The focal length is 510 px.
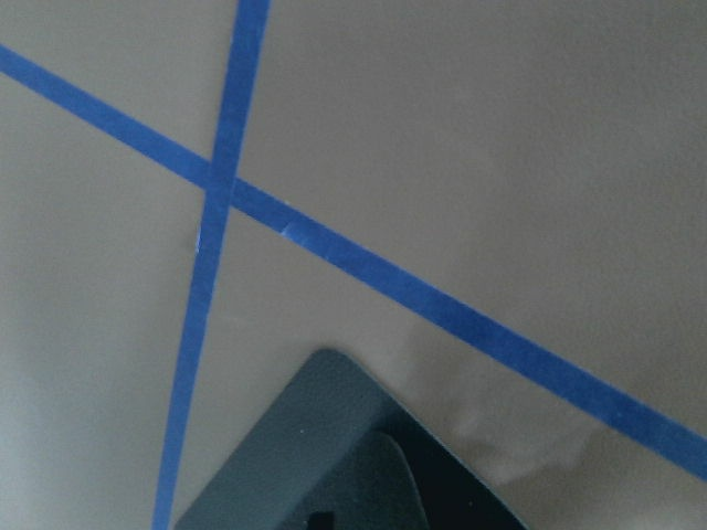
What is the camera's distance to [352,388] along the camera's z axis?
0.164 meters

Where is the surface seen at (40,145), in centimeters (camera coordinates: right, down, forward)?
(-12.1, -4.6, 19.6)

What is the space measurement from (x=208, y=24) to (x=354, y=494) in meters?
0.153

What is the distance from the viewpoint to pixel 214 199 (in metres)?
0.164

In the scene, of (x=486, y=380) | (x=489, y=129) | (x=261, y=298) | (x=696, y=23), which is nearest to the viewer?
(x=696, y=23)

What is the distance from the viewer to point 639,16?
97 millimetres

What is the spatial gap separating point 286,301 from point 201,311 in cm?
4.0

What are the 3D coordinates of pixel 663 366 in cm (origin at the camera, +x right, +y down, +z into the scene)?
(7.1, 2.4, 11.7)

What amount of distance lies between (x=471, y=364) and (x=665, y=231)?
0.059 m

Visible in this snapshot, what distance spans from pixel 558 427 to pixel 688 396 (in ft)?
0.105

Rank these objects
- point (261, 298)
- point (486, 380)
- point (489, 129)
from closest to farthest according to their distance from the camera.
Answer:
point (489, 129) < point (486, 380) < point (261, 298)

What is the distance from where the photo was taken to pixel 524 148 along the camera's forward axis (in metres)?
0.115

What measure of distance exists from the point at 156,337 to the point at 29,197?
3.17 inches

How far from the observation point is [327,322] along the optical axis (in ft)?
0.525

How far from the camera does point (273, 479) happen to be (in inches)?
7.74

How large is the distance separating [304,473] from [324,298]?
0.237ft

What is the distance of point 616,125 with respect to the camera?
0.105 meters

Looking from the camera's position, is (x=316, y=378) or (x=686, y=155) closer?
(x=686, y=155)

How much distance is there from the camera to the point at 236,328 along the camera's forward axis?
0.180 m

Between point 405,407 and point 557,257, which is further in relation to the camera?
point 405,407

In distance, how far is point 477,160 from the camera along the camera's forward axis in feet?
0.396

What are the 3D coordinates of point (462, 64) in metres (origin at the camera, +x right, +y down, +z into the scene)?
(0.024, -0.045, 0.115)
